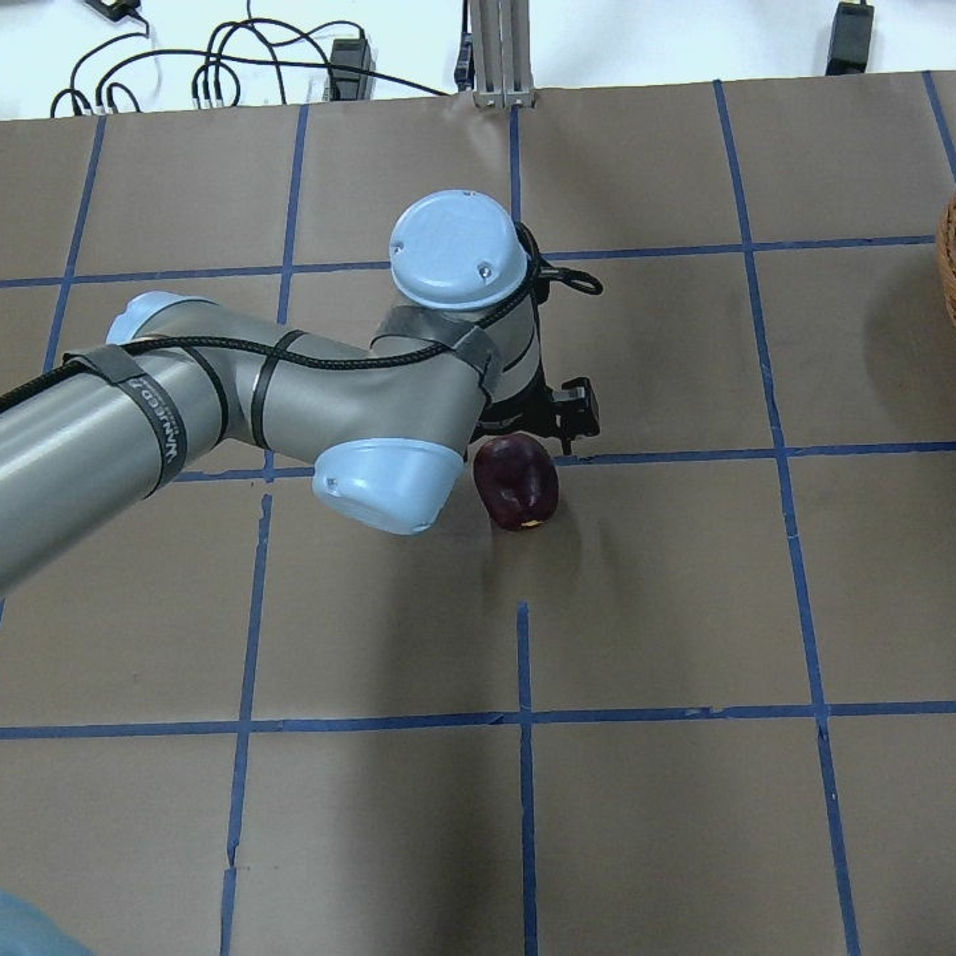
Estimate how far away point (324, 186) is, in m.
1.040
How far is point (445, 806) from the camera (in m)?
0.760
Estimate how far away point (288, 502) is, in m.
0.877
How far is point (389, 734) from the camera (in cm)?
78.7
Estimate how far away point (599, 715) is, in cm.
78.1
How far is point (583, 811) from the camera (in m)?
0.751
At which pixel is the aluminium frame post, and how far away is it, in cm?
(503, 79), 103.0 cm
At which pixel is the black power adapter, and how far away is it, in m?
(849, 51), 1.151 m
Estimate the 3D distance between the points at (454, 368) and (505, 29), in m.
0.606
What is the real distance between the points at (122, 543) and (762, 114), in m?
0.819
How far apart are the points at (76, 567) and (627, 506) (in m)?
0.517
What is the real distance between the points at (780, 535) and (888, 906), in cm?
30.8
